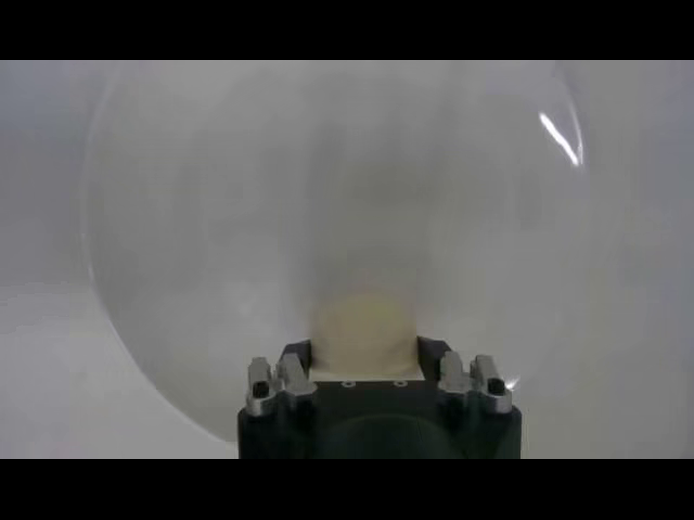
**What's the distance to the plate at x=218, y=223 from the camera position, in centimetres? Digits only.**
21.4

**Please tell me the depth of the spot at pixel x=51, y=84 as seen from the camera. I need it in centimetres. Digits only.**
19.0

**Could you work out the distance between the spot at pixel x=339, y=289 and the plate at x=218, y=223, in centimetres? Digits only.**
8.7

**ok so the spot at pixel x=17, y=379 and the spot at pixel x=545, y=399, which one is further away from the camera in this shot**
spot at pixel x=545, y=399

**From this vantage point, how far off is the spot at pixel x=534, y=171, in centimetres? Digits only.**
24.4

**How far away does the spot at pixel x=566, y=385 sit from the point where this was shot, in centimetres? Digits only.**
30.0

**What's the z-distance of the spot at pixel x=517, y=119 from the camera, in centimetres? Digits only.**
23.5

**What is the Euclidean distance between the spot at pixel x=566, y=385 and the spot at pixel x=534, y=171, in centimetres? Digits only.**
18.5

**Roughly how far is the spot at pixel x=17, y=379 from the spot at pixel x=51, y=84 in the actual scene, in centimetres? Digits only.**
16.8

